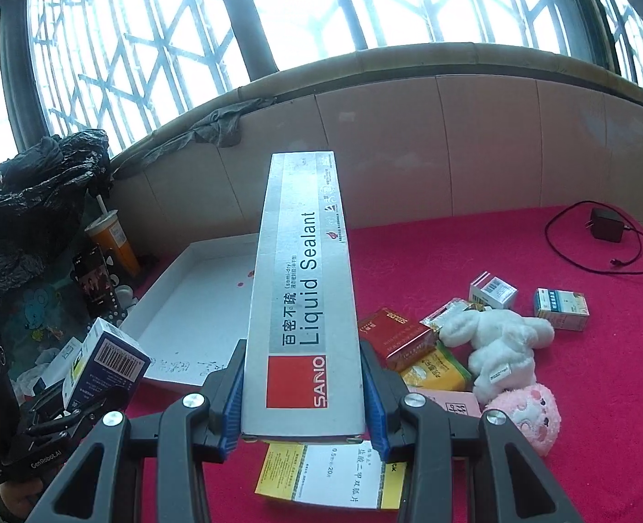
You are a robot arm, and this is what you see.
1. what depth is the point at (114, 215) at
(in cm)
I'd estimate 47.6 centimetres.
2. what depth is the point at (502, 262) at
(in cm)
I'd estimate 33.9 centimetres.
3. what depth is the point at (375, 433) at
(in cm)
I'd estimate 7.3 centimetres.
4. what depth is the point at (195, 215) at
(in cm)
I'd estimate 54.8 centimetres.
